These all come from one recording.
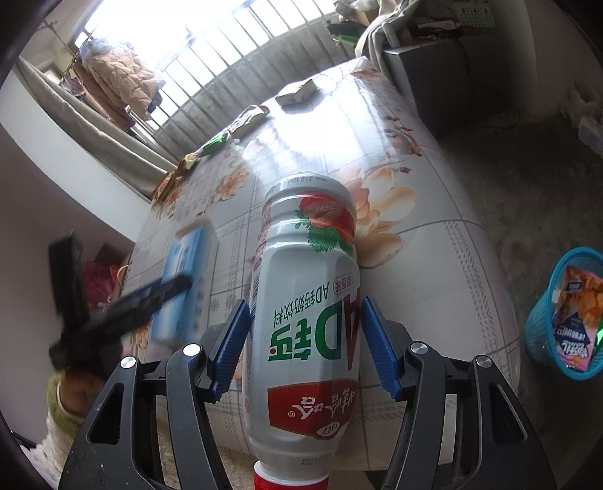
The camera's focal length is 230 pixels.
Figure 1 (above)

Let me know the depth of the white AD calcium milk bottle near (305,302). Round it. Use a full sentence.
The white AD calcium milk bottle near (305,302) appears at a camera distance of 0.10 m.
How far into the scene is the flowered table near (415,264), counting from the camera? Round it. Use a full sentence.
From the lens, the flowered table near (415,264) is about 0.14 m away.
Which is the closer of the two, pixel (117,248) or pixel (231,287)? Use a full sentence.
Of pixel (117,248) and pixel (231,287), nearest the camera position is pixel (231,287).
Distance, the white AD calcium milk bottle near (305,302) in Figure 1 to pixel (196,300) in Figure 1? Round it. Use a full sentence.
The real-world distance between the white AD calcium milk bottle near (305,302) in Figure 1 and pixel (196,300) in Figure 1 is approximately 0.18 m.
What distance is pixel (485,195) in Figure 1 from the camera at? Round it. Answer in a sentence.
The distance from the camera to pixel (485,195) in Figure 1 comes out to 0.56 m.
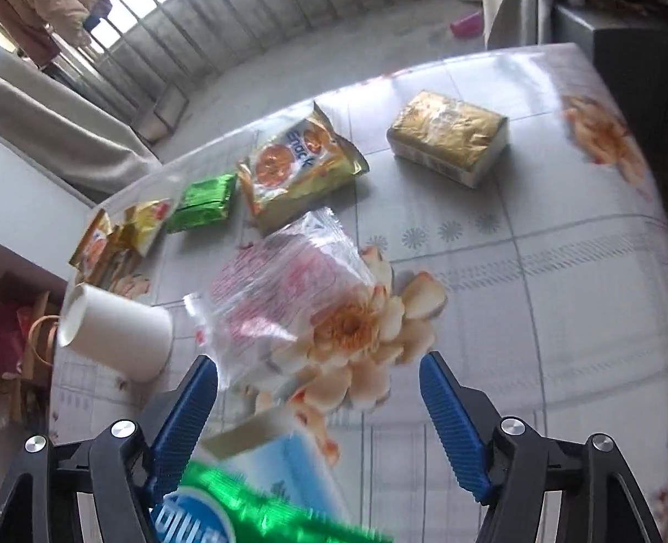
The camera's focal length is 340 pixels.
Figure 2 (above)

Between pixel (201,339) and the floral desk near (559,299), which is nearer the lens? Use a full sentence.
Of the floral desk near (559,299) and pixel (201,339), nearest the camera position is the floral desk near (559,299).
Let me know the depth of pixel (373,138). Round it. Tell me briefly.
The distance from the camera to pixel (373,138) is 0.24 m.
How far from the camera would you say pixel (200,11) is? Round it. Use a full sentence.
Seen from the camera, pixel (200,11) lies at a depth of 1.26 m.
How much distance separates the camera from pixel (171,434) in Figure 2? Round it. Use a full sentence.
The camera sees pixel (171,434) in Figure 2 at a depth of 0.07 m.
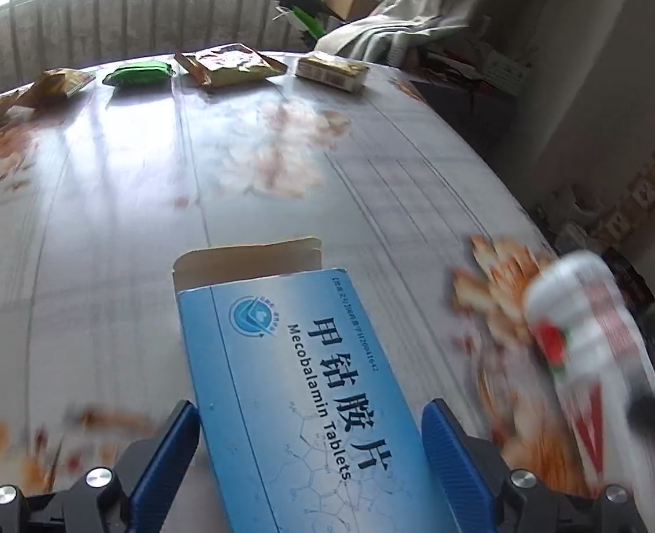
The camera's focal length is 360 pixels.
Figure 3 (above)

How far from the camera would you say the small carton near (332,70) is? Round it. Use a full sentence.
The image puts the small carton near (332,70) at a depth of 0.37 m.
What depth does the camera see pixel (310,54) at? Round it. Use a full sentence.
From the viewpoint of this photo, pixel (310,54) is 0.38 m away.
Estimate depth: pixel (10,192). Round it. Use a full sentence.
In this image, the depth of pixel (10,192) is roughly 0.18 m.
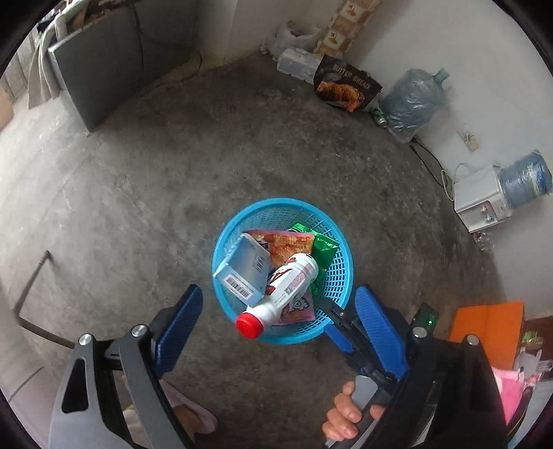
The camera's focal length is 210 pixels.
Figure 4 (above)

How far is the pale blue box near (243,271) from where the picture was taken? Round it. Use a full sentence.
As far as I can tell, the pale blue box near (243,271) is 0.31 m from the camera.
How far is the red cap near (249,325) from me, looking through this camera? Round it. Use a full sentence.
The red cap near (249,325) lies at roughly 0.28 m from the camera.
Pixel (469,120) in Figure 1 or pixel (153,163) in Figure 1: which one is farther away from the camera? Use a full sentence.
Between pixel (469,120) in Figure 1 and pixel (153,163) in Figure 1, the one lying at greater depth is pixel (153,163) in Figure 1.
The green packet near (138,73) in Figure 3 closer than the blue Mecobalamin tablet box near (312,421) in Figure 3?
No.
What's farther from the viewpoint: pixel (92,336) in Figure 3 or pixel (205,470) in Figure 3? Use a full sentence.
Between pixel (92,336) in Figure 3 and pixel (205,470) in Figure 3, the greater distance from the camera belongs to pixel (92,336) in Figure 3.
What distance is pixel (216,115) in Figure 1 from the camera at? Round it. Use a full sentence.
Seen from the camera, pixel (216,115) in Figure 1 lies at a depth of 1.77 m.
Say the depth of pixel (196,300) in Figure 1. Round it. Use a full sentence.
The image puts pixel (196,300) in Figure 1 at a depth of 0.23 m.
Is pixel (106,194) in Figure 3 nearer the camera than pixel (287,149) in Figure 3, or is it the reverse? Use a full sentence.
Between pixel (106,194) in Figure 3 and pixel (287,149) in Figure 3, the one more in the foreground is pixel (106,194) in Figure 3.
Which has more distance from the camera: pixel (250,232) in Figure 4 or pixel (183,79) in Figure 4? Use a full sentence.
Of pixel (183,79) in Figure 4 and pixel (250,232) in Figure 4, the more remote from the camera is pixel (183,79) in Figure 4.
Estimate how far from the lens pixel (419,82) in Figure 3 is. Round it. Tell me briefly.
The depth of pixel (419,82) in Figure 3 is 0.78 m.
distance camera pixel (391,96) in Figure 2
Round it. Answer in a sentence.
The distance from the camera to pixel (391,96) in Figure 2 comes out to 0.25 m.
